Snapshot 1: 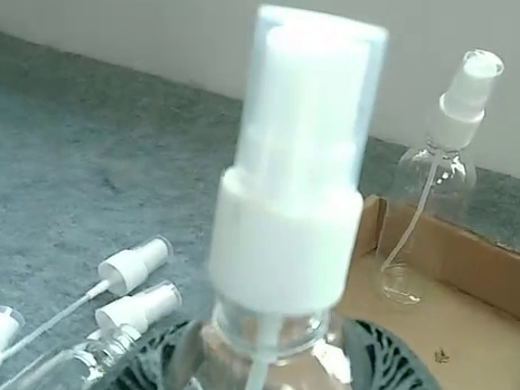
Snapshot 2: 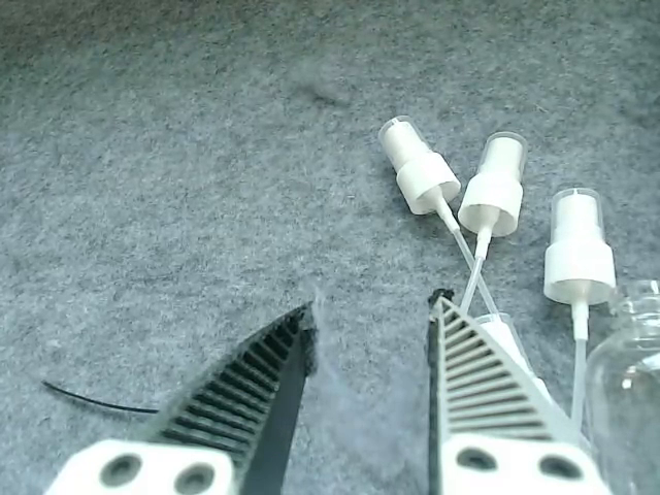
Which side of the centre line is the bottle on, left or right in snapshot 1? Right
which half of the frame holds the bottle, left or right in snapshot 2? Right
